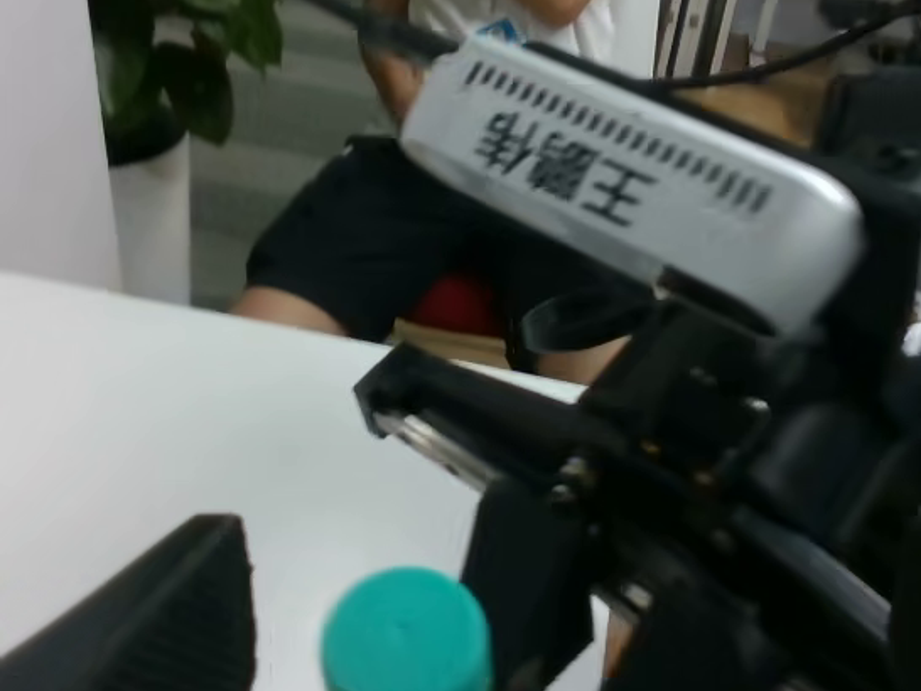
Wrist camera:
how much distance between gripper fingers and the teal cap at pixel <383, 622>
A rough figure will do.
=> 2 cm
